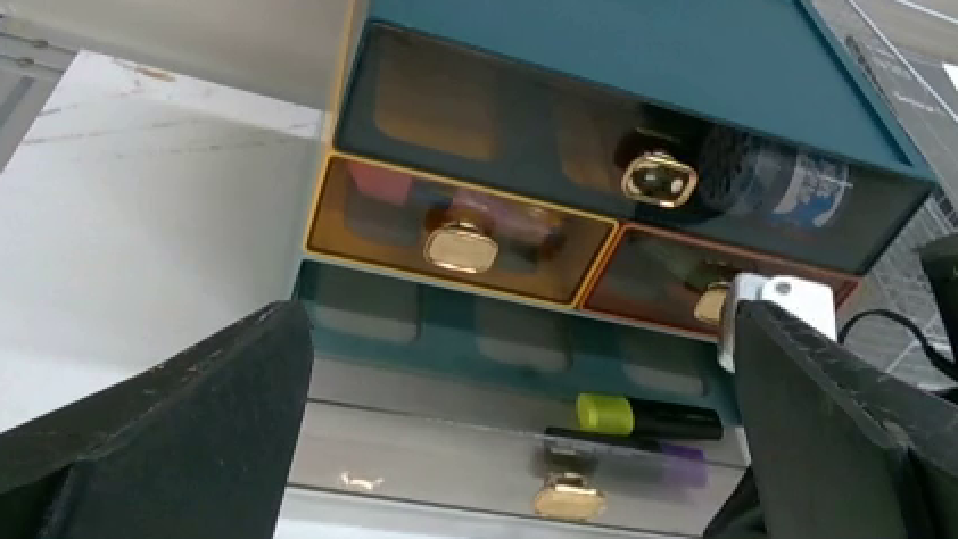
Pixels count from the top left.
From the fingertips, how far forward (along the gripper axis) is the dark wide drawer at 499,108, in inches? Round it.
9 inches ahead.
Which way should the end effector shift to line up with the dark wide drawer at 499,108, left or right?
From what I can see, left.
